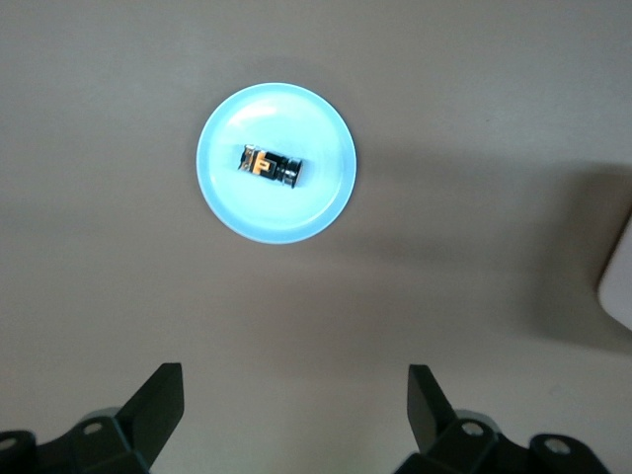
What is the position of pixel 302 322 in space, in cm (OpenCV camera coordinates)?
(-2.3, 11.2, 52.6)

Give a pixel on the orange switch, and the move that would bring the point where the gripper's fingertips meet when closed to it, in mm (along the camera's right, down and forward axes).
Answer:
(270, 165), offset (-44, -146, 261)

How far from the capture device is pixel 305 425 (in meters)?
0.58

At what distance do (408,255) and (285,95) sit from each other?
25.1cm

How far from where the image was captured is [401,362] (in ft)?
1.81

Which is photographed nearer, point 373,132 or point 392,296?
point 373,132

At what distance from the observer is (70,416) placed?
0.55m

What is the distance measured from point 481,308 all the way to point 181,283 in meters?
0.41

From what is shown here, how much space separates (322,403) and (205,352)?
0.19 metres

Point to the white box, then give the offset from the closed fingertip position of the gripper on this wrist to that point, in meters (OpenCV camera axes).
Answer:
[617, 281], offset (0.396, -0.010, 0.326)

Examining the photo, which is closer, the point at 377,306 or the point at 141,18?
the point at 141,18

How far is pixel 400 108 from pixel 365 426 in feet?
1.51

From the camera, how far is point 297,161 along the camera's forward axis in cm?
43.7

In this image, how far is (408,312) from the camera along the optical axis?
0.53 metres

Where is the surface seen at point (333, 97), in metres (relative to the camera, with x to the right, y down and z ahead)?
(0.016, -0.167, 0.444)

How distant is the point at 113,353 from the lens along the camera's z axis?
52.6 cm

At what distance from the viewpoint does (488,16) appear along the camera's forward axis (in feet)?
1.40

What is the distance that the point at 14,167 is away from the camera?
44.9 cm
